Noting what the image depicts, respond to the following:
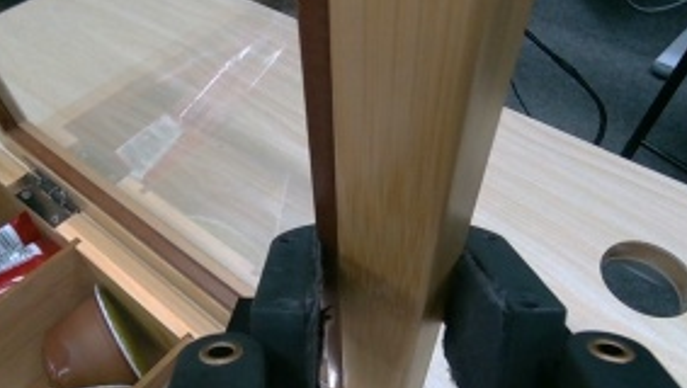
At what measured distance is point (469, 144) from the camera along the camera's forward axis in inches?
2.58

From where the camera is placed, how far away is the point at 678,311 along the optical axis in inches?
10.97

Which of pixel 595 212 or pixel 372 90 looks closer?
pixel 372 90

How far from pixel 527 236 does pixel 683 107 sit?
51.28 inches

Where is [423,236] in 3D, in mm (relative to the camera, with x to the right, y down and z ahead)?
(11, 6, 75)

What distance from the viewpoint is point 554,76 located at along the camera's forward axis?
144.5 cm

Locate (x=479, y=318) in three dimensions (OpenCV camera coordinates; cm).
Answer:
(2.1, 1.9, 8.0)

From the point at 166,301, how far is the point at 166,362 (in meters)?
0.024

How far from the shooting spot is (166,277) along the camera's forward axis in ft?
0.658

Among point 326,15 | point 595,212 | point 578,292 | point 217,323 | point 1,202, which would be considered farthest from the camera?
point 595,212

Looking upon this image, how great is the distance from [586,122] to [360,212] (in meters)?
1.393

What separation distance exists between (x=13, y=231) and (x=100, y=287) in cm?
5.6

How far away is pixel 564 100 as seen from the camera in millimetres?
1380

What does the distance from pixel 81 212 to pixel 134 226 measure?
0.109ft

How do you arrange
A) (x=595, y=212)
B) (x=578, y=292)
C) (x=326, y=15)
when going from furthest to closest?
1. (x=595, y=212)
2. (x=578, y=292)
3. (x=326, y=15)

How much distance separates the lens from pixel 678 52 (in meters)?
1.447

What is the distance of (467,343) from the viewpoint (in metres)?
0.085

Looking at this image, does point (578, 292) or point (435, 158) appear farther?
point (578, 292)

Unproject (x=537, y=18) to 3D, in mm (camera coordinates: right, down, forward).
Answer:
(582, -526, 1628)

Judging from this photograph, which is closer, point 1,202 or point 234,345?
point 234,345

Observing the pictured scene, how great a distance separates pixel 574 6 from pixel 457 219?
183.4 cm

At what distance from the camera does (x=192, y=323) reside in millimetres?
188

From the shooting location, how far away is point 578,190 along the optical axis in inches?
13.09
